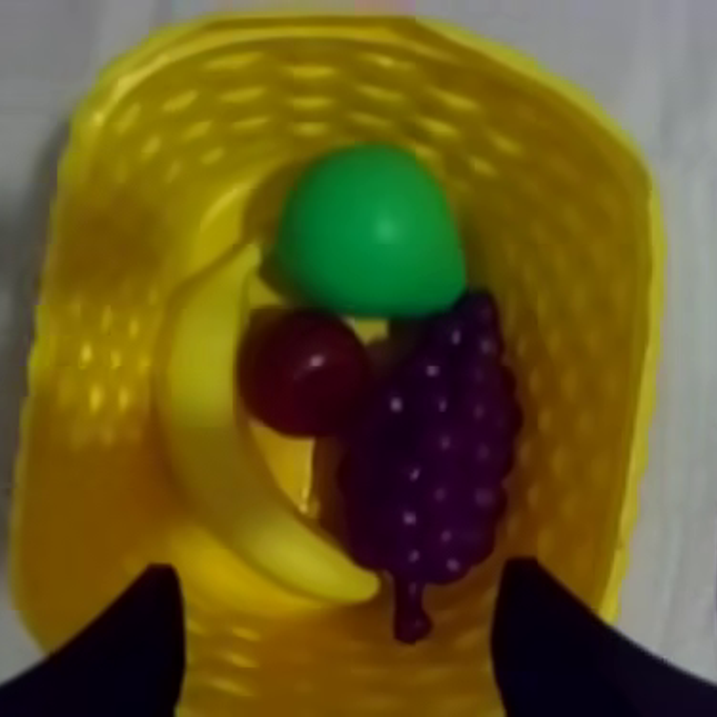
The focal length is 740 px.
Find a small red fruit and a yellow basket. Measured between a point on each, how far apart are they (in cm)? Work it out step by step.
Small red fruit: at (304, 372), depth ≈ 29.3 cm
Yellow basket: at (113, 231), depth ≈ 25.4 cm
Difference in the image plane ≈ 8.4 cm
Depth difference = 29.3 - 25.4 = 3.9 cm
Distance = √(difference in the image plane² + depth difference²) = √(8.4² + 3.9²) = 9.3 cm
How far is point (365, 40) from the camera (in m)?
0.230
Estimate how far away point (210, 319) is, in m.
0.293
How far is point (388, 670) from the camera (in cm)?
26.4
